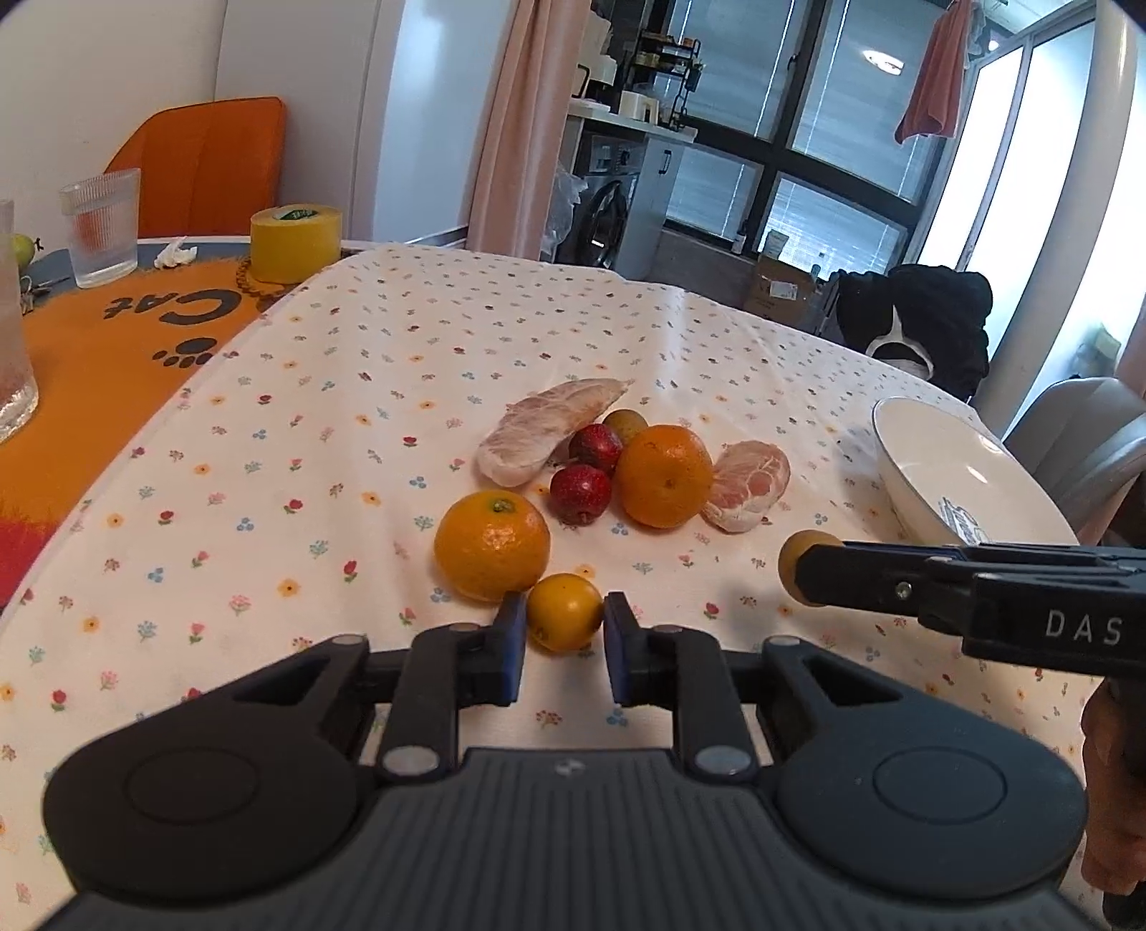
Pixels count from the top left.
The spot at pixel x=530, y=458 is 23 millimeters above the tabletop.
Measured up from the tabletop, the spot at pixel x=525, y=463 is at 23 millimeters.
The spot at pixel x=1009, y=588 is 99 millimeters above the tabletop.
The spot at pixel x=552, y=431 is 24 millimeters above the tabletop.
